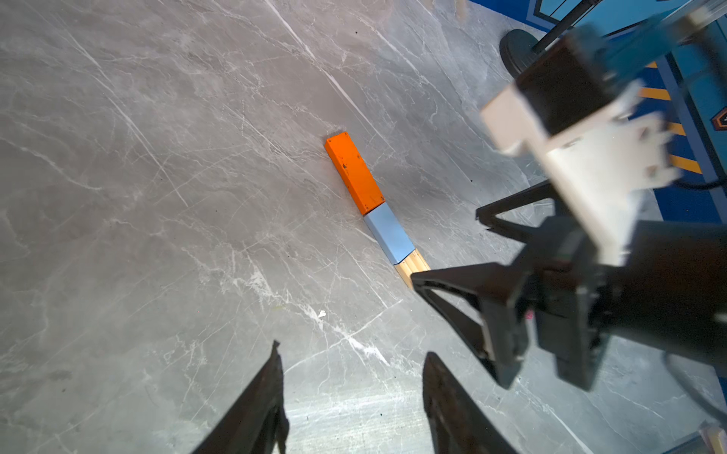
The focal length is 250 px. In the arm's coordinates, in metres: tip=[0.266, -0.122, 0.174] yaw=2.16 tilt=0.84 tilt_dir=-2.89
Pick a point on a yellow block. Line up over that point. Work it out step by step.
Yellow block: pixel (412, 263)
Where the gripper would land: (296, 332)
Offset right in the picture ≈ 0.120 m
Offset up in the picture ≈ 0.065 m
Picture right, in the arm's axes = (cos(yaw), sin(yaw)) = (cos(2.16), sin(2.16)) = (-0.556, 0.831)
Picture up, in the arm's axes = (-sin(yaw), cos(yaw)) = (-0.831, -0.556)
Move = offset right · picture right + offset up · picture up = 0.120 · (-0.556, 0.831) + 0.065 · (-0.831, -0.556) = (-0.121, 0.064) m
Target = tip + move = (0.266, -0.122) + (-0.121, 0.064) = (0.145, -0.058) m
Distance to move = √((-0.121)² + 0.064²) = 0.137 m
Lined up already (within 0.02 m)? 0.137 ≥ 0.02, so no
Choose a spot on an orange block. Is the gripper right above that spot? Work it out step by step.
Orange block: pixel (342, 150)
Where the gripper would land: (296, 332)
Offset right in the picture ≈ 0.035 m
Offset up in the picture ≈ 0.181 m
Picture right, in the arm's axes = (cos(yaw), sin(yaw)) = (cos(2.16), sin(2.16)) = (-0.556, 0.831)
Picture up, in the arm's axes = (-sin(yaw), cos(yaw)) = (-0.831, -0.556)
Move = offset right · picture right + offset up · picture up = 0.035 · (-0.556, 0.831) + 0.181 · (-0.831, -0.556) = (-0.170, -0.072) m
Target = tip + move = (0.266, -0.122) + (-0.170, -0.072) = (0.096, -0.194) m
Distance to move = √((-0.170)² + (-0.072)²) = 0.185 m
Lined up (within 0.02 m)? 0.185 ≥ 0.02, so no
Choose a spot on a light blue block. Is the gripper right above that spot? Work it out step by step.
Light blue block: pixel (382, 223)
Where the gripper would land: (296, 332)
Offset right in the picture ≈ 0.084 m
Offset up in the picture ≈ 0.105 m
Picture right, in the arm's axes = (cos(yaw), sin(yaw)) = (cos(2.16), sin(2.16)) = (-0.556, 0.831)
Picture up, in the arm's axes = (-sin(yaw), cos(yaw)) = (-0.831, -0.556)
Move = offset right · picture right + offset up · picture up = 0.084 · (-0.556, 0.831) + 0.105 · (-0.831, -0.556) = (-0.134, 0.011) m
Target = tip + move = (0.266, -0.122) + (-0.134, 0.011) = (0.132, -0.111) m
Distance to move = √((-0.134)² + 0.011²) = 0.134 m
Lined up (within 0.02 m)? 0.134 ≥ 0.02, so no
